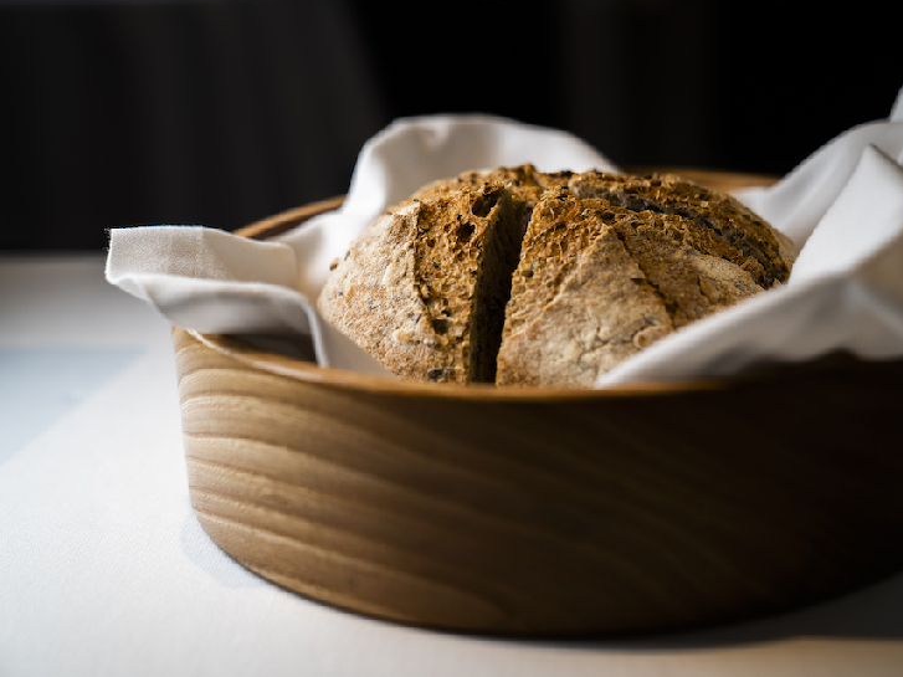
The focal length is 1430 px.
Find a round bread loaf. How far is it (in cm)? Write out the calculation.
Location: (545, 273)
Endpoints: (318, 303), (788, 244)
Size in the image = √((788 − 318)² + (303 − 244)²) = 474 px
Actual size ≈ 15.0 cm
Depth = focal length × actual size / size in the image = 1430 × 15.0 / 474 = 45.3 cm
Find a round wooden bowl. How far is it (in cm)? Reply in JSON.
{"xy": [578, 483], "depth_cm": 37.5}
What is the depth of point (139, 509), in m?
0.47
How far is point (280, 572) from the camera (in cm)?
42.0
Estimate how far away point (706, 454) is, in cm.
37.7
